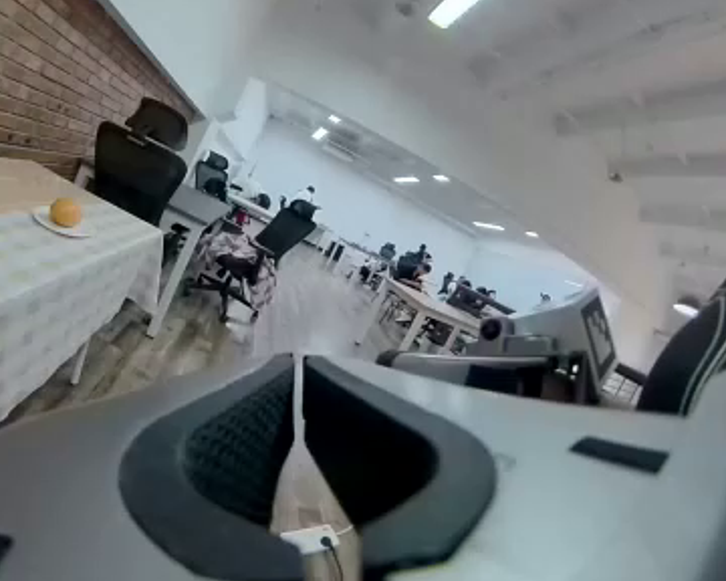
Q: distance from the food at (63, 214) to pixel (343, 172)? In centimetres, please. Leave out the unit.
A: 547.5
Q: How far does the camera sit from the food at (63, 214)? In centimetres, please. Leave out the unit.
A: 47.4
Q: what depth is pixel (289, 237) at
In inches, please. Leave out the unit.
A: 98.7
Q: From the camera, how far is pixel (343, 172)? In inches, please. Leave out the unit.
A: 217.2
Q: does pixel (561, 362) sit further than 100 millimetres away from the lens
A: Yes.
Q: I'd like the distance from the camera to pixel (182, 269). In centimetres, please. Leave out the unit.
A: 152.6
